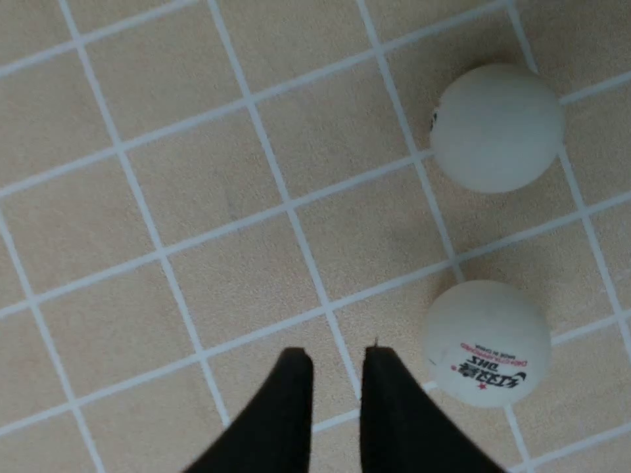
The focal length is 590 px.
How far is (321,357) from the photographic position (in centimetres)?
20.9

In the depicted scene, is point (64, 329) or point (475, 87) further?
point (64, 329)

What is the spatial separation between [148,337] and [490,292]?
11.7 centimetres

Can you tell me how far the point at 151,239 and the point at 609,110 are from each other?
0.541 feet

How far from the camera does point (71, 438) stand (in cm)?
21.0

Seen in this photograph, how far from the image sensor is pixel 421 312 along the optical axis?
20.8cm

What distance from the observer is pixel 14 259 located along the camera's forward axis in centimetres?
20.8

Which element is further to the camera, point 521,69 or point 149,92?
point 149,92

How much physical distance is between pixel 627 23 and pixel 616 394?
0.425 feet

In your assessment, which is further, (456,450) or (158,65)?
(158,65)

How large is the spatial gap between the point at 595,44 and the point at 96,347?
0.664ft

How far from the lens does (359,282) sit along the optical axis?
0.682 ft

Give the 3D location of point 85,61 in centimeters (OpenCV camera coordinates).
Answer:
(-7.8, -6.0, 20.6)

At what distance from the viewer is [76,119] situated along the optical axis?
0.21 m

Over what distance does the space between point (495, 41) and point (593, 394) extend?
0.13 meters

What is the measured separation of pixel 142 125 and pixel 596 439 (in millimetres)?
194

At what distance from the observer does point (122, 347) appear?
0.21m

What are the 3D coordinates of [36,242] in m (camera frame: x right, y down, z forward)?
(-0.096, 0.002, 0.208)

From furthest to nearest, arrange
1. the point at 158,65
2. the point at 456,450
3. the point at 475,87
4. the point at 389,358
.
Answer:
the point at 158,65
the point at 475,87
the point at 389,358
the point at 456,450

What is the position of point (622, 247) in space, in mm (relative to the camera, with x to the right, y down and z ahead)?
(108, 4, 207)

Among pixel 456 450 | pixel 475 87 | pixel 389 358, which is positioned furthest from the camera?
pixel 475 87

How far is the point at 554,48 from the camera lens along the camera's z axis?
0.671 ft

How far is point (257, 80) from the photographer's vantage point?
205mm
